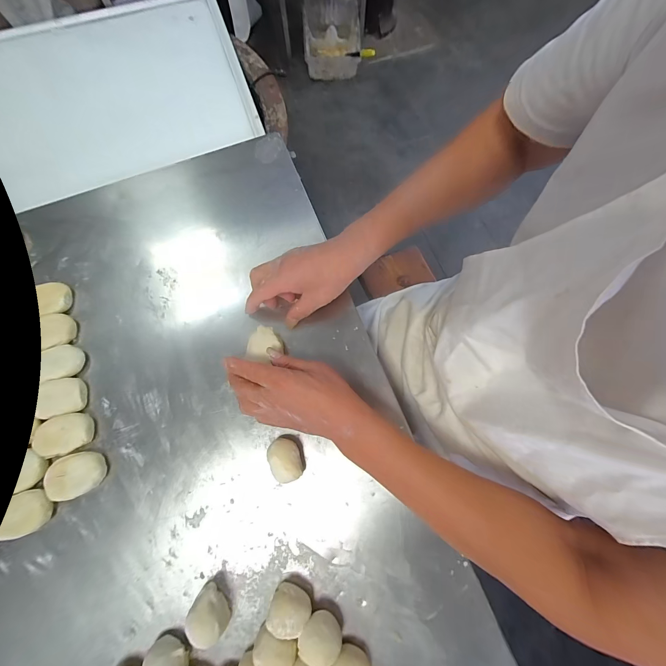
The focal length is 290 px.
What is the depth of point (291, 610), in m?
0.285
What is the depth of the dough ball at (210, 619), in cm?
29.8
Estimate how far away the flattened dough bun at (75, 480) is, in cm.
33.8
